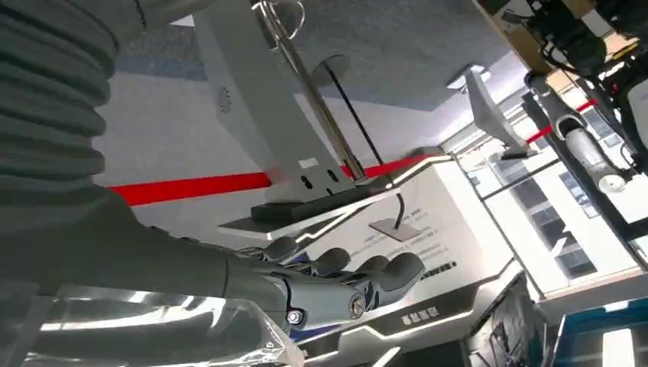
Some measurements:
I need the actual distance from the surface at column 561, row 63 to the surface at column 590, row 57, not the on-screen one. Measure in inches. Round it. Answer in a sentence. The distance separating the surface at column 561, row 63 and the surface at column 590, row 57 is roughly 4 in.
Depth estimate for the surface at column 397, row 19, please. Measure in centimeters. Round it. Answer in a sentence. Measured from the camera, the surface at column 397, row 19 is 189 cm away.
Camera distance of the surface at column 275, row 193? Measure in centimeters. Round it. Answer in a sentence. The depth of the surface at column 275, row 193 is 101 cm.
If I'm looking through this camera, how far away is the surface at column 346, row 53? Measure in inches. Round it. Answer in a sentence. From the viewpoint of this photo, the surface at column 346, row 53 is 78 in away.
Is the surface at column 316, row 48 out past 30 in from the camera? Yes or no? yes
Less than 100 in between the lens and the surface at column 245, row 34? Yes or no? yes
